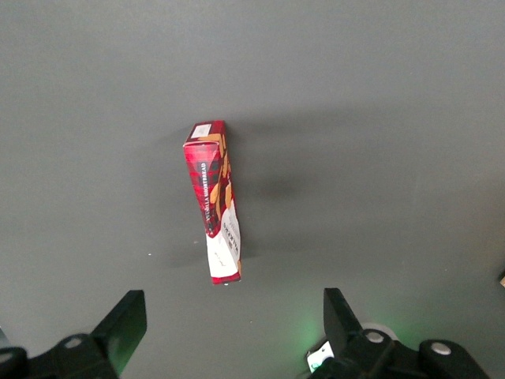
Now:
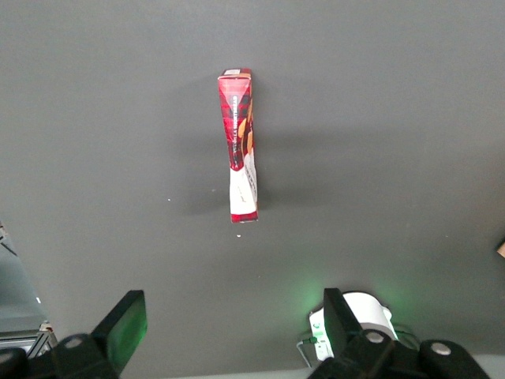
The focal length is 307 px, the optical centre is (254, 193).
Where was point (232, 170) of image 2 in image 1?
[208, 236]
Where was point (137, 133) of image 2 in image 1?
[110, 192]
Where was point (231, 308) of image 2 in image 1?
[225, 353]
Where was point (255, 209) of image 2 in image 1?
[237, 270]
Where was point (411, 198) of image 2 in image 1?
[405, 236]
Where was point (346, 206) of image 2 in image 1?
[336, 248]
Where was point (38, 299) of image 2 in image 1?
hidden
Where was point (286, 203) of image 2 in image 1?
[273, 249]
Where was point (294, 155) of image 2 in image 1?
[278, 203]
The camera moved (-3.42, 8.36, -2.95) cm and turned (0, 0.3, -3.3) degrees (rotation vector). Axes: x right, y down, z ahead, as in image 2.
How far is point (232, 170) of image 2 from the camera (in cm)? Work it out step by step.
Match in image 1: (208, 236)
Lens distortion: small
Without the rotation = (208, 236) rotated by (0, -0.3, 3.3) degrees = (204, 233)
Shift in y = 233 − 170 = 63 px
Pixels from centre = 233 − 193 = 40 px
Depth = (focal length × move down − pixels from centre × move ahead) ÷ shift = (307 × 8.36 − 40 × (-2.95)) ÷ 63 = (2566.52 − (-118)) ÷ 63 = 2684.52 ÷ 63 = 42.6 cm
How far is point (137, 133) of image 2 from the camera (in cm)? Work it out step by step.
Match in image 1: (110, 192)
Lens distortion: small
Without the rotation = (110, 192) rotated by (0, -0.3, 3.3) degrees = (108, 184)
Shift in y = 184 − 133 = 51 px
Pixels from centre = 184 − 193 = -9 px
Depth = (focal length × move down − pixels from centre × move ahead) ÷ shift = (307 × 8.36 − (-9) × (-2.95)) ÷ 51 = (2566.52 − 26.55) ÷ 51 = 2539.97 ÷ 51 = 49.8 cm
